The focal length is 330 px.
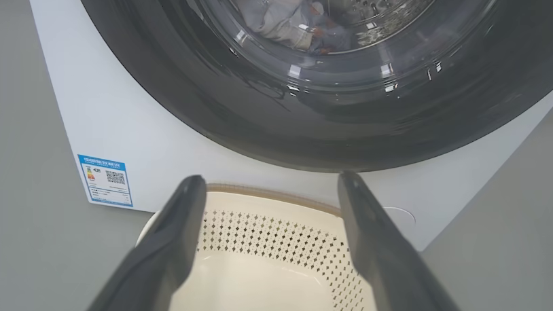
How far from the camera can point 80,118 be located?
1.340 feet

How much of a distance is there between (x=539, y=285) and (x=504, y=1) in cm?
55.4

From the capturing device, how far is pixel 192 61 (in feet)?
1.059

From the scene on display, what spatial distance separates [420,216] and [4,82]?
2.842 ft

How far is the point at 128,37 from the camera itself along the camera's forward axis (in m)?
0.303

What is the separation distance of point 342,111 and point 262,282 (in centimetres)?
30.8

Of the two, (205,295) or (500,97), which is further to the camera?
(205,295)

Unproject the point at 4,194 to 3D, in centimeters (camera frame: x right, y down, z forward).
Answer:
(-43.2, 6.3, 53.2)

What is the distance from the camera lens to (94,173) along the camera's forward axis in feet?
1.566

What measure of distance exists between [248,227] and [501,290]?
1.451ft

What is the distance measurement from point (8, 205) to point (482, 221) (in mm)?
854

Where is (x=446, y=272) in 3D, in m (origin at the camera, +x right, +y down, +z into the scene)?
(0.289, 0.199, 0.577)

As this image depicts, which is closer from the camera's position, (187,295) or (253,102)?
(253,102)

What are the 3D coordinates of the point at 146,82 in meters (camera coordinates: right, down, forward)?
(-0.132, -0.074, 0.335)

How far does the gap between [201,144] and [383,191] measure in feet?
0.861

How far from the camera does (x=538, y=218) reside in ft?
2.355

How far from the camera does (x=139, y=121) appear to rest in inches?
16.03

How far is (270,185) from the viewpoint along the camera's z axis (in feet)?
1.572

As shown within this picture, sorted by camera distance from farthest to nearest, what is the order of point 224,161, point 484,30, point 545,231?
1. point 545,231
2. point 224,161
3. point 484,30

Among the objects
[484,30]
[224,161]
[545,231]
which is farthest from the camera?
[545,231]

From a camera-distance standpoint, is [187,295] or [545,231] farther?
[545,231]

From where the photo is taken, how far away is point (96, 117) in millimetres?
407

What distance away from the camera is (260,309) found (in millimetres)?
497
